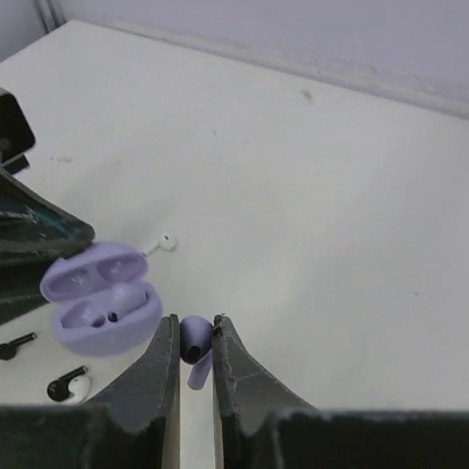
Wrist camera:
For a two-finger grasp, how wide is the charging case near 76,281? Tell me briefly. Looks like 44 millimetres.
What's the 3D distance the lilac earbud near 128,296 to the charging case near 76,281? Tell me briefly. My estimate is 24 millimetres.
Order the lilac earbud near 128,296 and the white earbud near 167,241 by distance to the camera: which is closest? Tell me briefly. Closer: the lilac earbud
